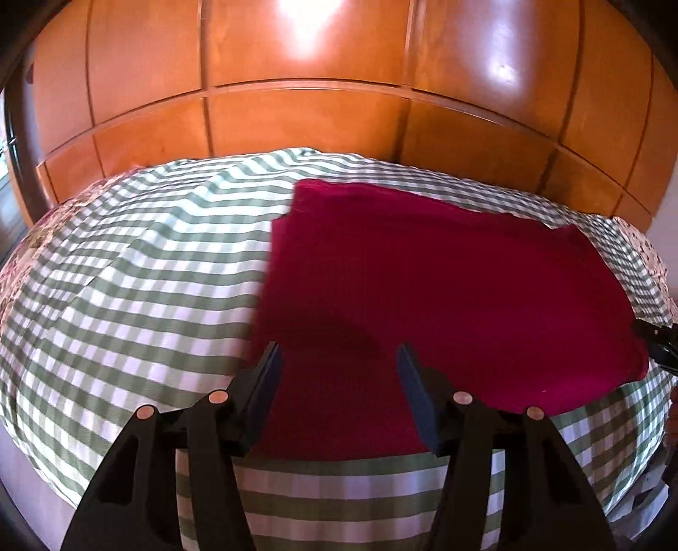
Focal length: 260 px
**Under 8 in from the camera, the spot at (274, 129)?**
No.

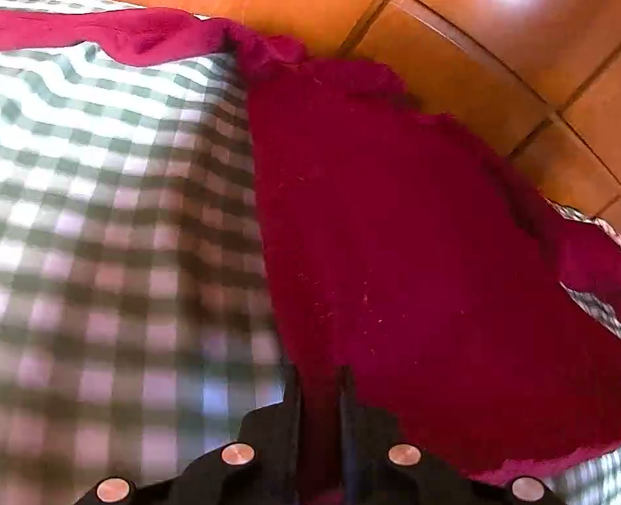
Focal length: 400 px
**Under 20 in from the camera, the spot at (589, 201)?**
No.

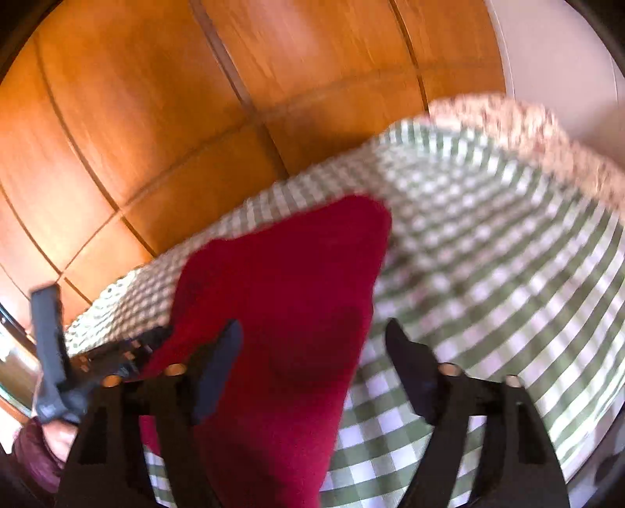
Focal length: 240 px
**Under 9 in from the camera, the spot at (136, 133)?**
No.

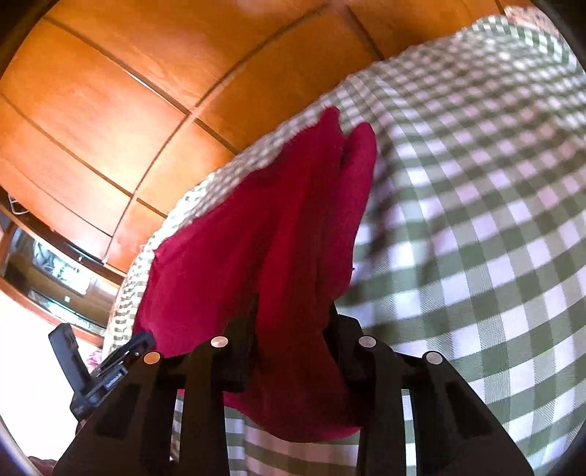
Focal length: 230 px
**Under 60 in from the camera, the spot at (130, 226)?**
Yes.

